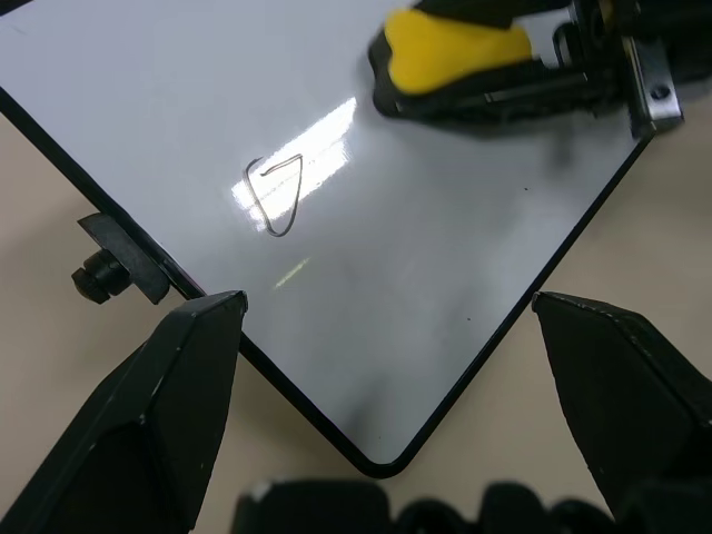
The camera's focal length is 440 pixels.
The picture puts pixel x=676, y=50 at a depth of fourteen centimetres.
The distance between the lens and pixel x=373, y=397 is fourteen centimetres.
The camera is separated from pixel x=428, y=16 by sixteen centimetres.
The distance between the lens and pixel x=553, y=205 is eighteen centimetres.
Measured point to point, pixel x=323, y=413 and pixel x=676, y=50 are seventeen centimetres apart.
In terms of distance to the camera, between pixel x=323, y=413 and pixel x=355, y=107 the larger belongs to pixel x=355, y=107.
